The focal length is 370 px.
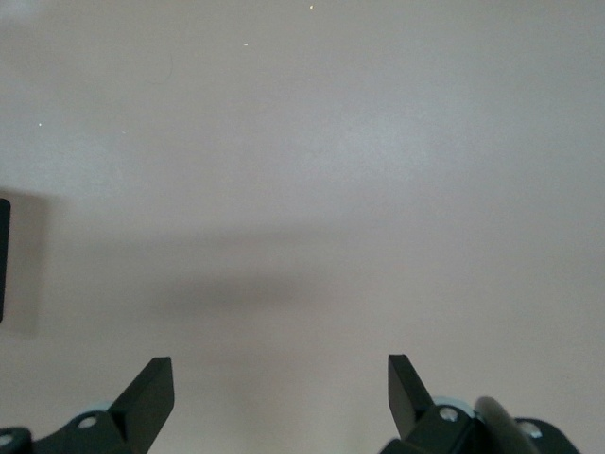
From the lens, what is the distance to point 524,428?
96 mm

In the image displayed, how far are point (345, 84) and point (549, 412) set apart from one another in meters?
0.647

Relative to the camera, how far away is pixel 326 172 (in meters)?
0.585

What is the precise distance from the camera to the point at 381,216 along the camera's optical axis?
59.0 centimetres

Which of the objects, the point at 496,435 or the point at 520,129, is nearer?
the point at 496,435

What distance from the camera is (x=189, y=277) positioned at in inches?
24.37

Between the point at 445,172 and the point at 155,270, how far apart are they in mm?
504

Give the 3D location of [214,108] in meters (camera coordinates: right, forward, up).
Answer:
(-0.144, 0.579, 0.191)

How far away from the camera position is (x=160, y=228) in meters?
0.610

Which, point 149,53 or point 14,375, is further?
point 14,375

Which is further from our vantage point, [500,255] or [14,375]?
[14,375]

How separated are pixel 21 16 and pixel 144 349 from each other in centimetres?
57.5

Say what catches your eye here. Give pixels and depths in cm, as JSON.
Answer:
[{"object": "tray", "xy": [3, 256], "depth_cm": 61.4}]

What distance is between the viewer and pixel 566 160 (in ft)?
1.852

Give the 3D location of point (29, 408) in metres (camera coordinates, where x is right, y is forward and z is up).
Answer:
(-0.505, 0.666, -0.330)

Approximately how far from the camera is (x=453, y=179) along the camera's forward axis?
1.893ft

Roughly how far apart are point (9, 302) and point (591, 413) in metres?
1.024

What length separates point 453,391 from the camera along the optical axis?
62.3cm
